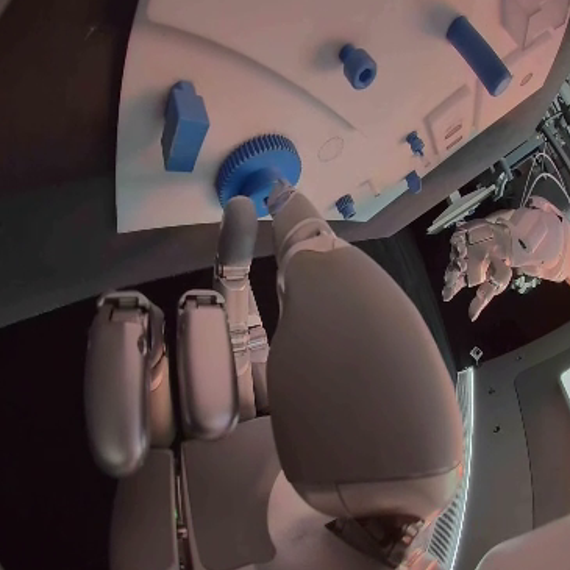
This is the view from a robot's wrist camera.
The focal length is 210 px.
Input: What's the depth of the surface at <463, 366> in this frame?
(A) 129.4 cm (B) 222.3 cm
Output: B
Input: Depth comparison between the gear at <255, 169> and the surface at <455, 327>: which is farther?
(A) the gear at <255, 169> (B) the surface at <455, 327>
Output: B
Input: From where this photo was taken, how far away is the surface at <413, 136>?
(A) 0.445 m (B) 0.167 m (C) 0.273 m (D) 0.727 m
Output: B
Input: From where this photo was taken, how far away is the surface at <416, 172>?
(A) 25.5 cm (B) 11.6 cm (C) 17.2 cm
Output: A
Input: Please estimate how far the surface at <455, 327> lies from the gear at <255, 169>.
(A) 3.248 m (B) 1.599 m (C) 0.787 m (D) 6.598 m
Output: A
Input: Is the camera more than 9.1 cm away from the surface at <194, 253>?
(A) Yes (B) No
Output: A
